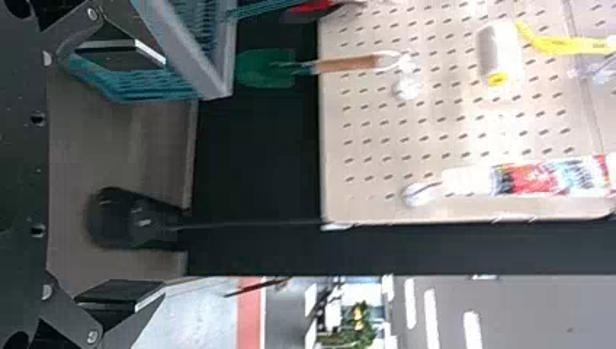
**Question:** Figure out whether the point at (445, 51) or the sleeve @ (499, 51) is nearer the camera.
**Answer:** Should be the sleeve @ (499, 51).

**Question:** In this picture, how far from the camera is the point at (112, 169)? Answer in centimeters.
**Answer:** Roughly 41.6 cm.

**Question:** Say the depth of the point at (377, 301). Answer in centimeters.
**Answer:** It's 400.6 cm away.

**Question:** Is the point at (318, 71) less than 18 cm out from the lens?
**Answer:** No

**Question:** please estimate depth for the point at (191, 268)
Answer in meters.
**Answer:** Roughly 0.568 m.

